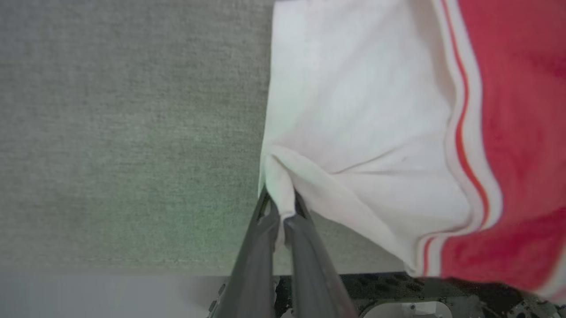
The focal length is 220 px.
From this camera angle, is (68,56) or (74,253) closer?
(68,56)

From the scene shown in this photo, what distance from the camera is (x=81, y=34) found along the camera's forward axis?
8.7cm

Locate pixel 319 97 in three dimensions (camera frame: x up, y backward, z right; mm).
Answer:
(26, -101, 17)

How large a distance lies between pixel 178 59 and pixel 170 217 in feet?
0.252

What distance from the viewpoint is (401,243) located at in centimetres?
12.4

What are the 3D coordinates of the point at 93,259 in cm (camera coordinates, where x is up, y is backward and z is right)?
(-5.8, -11.5, -10.4)

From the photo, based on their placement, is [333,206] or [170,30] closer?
[170,30]

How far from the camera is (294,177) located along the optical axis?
10.6cm

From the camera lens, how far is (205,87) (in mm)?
94

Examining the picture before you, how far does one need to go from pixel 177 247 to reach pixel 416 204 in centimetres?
13.2

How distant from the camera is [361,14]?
0.093 m

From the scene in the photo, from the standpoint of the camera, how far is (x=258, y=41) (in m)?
0.092

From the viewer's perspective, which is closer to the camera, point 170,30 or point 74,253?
point 170,30

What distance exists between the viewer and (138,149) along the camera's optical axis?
99 millimetres

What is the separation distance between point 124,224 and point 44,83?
0.241 feet

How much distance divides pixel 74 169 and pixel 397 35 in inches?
6.42

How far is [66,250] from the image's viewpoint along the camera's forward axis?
0.111m

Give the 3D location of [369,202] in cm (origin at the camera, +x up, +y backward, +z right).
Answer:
(-2.7, -11.7, 4.7)

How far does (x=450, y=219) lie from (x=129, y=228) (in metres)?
0.169

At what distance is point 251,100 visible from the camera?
98 mm

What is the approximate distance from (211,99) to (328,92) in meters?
0.053
